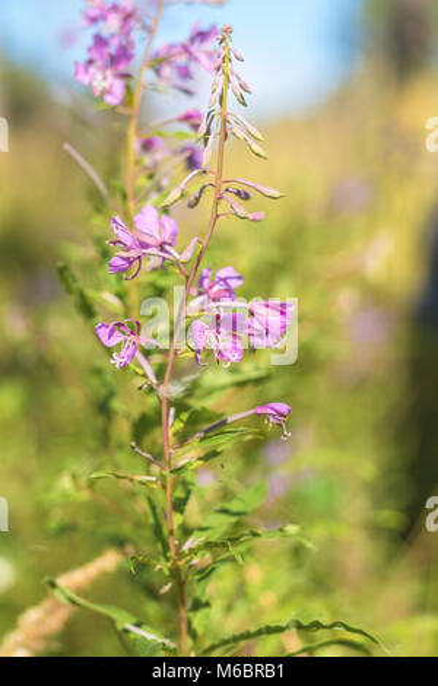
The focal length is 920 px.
the purple flower near (x=146, y=243) longest visible dimension = 29 millimetres
true distance the purple bloom cluster near (x=234, y=323) to the purple flower near (x=146, y=243) = 40 millimetres
grip width for the purple bloom cluster near (x=234, y=323) = 34 millimetres
camera depth of the purple bloom cluster near (x=234, y=323) = 315 millimetres
